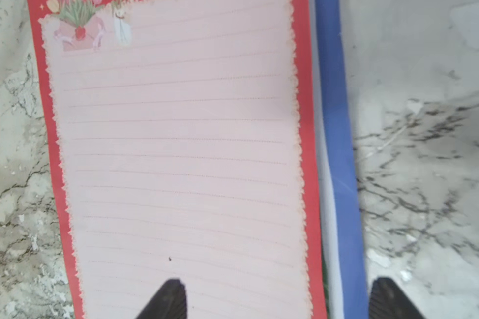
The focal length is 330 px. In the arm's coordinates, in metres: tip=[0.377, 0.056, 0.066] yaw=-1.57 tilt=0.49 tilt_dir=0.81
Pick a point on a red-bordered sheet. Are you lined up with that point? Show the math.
Red-bordered sheet: at (169, 19)
Where the gripper would land: (317, 215)
Offset right in the picture ≈ -0.077 m
Offset up in the picture ≈ 0.083 m
Picture right, in the arm's axes = (cos(yaw), sin(yaw)) = (cos(-1.57), sin(-1.57)) = (0.001, -1.000)
Picture up, in the arm's axes = (-sin(yaw), cos(yaw)) = (1.000, 0.001)
Move = offset right * picture right + offset up * picture up = -0.077 * (0.001, -1.000) + 0.083 * (1.000, 0.001) = (0.083, 0.077) m
New position = tip + move = (0.377, 0.056) + (0.083, 0.077) = (0.460, 0.133) m
Distance to move = sqrt(0.083^2 + 0.077^2) = 0.113 m
Lined up (within 0.02 m)? 0.113 >= 0.02, so no
